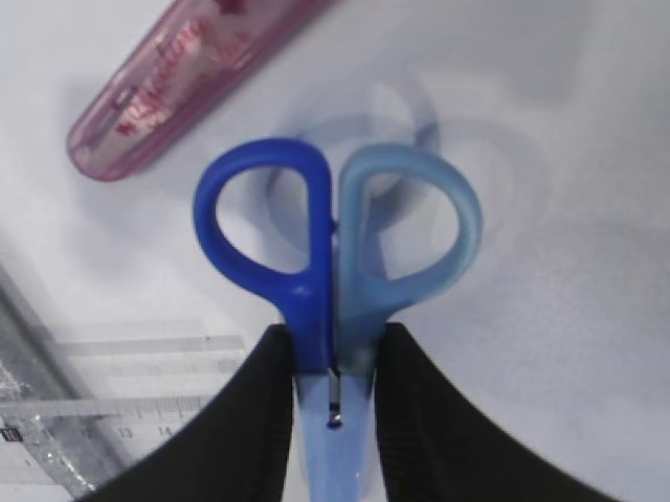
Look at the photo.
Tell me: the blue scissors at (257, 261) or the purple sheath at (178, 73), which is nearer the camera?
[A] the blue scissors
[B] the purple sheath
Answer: [B] the purple sheath
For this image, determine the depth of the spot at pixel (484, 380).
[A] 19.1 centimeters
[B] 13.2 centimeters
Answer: [B] 13.2 centimeters
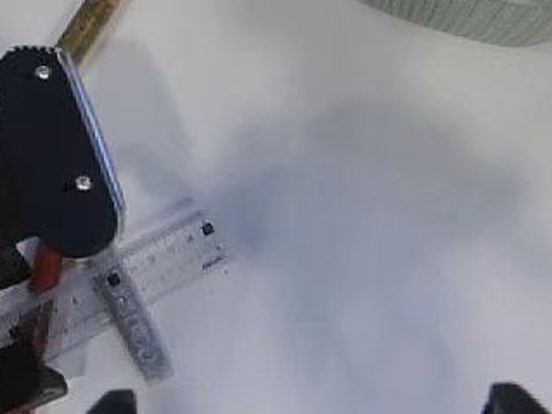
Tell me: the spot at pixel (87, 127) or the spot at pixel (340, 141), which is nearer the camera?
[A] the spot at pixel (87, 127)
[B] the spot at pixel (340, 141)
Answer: [A] the spot at pixel (87, 127)
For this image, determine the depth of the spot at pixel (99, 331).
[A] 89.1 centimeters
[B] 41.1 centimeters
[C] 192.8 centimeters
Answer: [B] 41.1 centimeters
